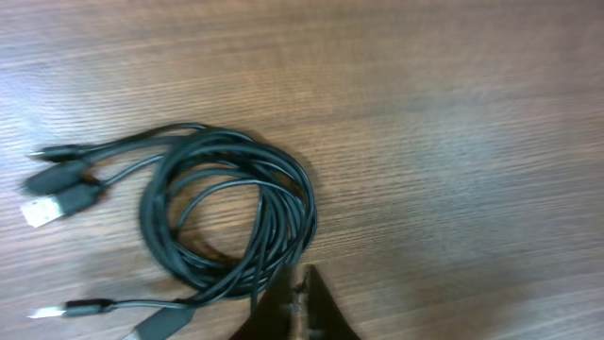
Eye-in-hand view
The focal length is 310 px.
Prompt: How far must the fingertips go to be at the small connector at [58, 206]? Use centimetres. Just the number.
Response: 14.6

